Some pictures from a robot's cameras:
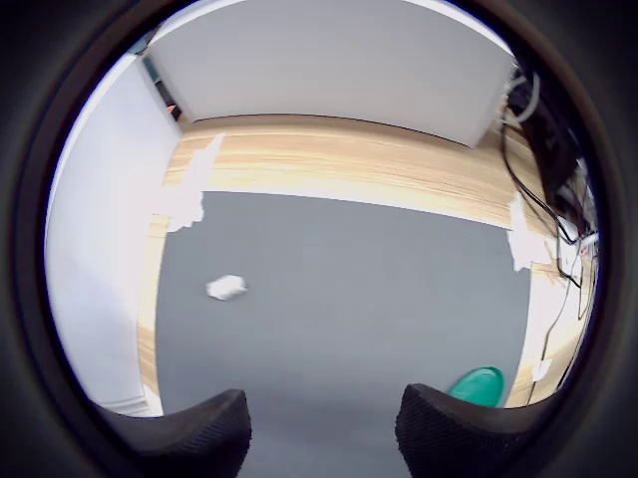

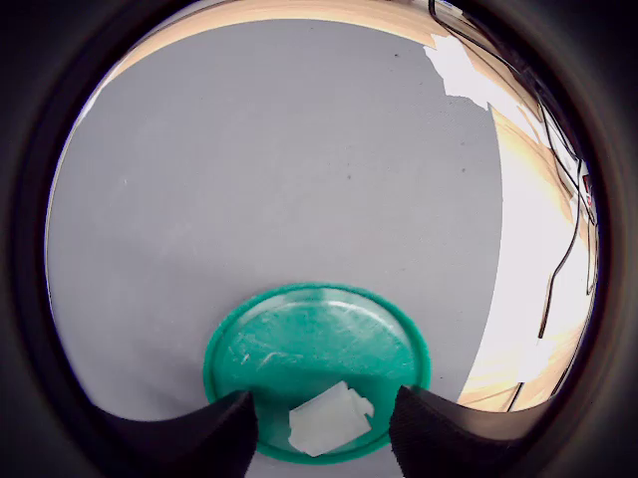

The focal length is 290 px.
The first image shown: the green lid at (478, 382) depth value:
7 inches
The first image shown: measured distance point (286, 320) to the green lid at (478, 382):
8 inches
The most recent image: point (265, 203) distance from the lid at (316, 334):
2 inches
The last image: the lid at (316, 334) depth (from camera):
4 inches
